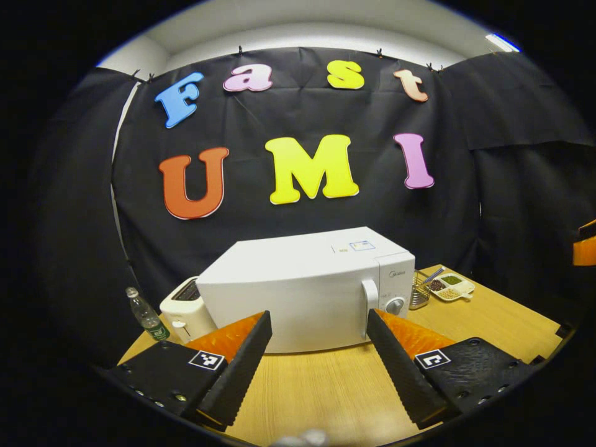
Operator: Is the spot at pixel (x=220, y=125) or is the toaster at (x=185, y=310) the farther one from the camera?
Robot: the spot at pixel (x=220, y=125)
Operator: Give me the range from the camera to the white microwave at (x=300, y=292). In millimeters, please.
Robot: The white microwave at (x=300, y=292) sits about 300 mm away.
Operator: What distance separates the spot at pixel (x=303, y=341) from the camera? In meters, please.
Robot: Depth: 0.332 m.
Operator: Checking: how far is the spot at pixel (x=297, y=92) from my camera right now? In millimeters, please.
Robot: 682 mm, roughly.
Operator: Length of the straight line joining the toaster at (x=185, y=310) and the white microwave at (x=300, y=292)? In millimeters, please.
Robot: 260 mm
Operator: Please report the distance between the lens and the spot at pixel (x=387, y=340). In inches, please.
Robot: 3.4 in from the camera.
